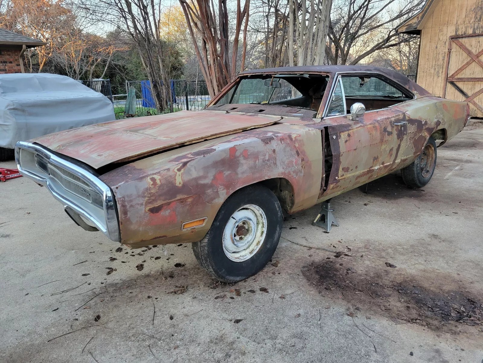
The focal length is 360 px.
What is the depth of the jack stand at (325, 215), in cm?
380.5
